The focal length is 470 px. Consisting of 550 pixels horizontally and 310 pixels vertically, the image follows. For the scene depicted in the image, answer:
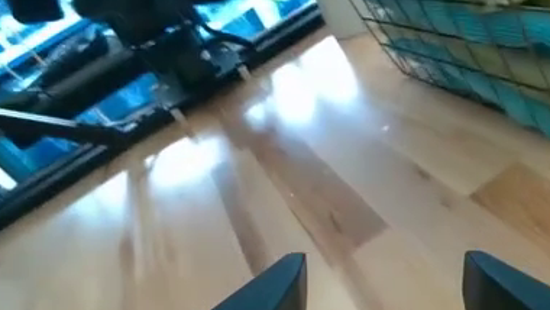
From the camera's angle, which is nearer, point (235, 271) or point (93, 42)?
point (235, 271)

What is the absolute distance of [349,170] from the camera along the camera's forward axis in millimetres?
353

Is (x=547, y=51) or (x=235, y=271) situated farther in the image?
(x=235, y=271)

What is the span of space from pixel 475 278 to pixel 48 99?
3.367ft

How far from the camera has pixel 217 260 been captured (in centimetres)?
34.7

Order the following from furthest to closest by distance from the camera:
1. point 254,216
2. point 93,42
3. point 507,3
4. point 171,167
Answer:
point 93,42
point 171,167
point 254,216
point 507,3

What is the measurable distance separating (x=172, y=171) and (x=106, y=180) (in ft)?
0.45

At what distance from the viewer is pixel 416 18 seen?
0.32m

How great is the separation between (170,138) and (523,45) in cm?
47.9

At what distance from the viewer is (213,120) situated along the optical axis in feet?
2.00

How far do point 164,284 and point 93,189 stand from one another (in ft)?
1.02

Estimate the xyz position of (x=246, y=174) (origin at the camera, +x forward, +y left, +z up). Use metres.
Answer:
(0.438, 0.024, -0.018)

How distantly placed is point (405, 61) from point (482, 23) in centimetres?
17.1

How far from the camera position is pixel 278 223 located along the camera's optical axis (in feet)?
1.12

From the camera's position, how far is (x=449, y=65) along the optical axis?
0.33m

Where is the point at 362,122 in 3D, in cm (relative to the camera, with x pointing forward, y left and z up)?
(40.5, -7.6, 2.8)

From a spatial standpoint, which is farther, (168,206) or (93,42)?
(93,42)

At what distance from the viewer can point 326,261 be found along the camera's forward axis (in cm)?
28.3

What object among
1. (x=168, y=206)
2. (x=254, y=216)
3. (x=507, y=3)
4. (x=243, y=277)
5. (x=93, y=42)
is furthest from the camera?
(x=93, y=42)

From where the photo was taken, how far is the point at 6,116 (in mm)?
633

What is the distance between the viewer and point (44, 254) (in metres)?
0.53

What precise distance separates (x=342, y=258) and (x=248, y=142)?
241 millimetres

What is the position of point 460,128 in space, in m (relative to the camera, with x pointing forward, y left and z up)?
(0.322, -0.132, 0.019)
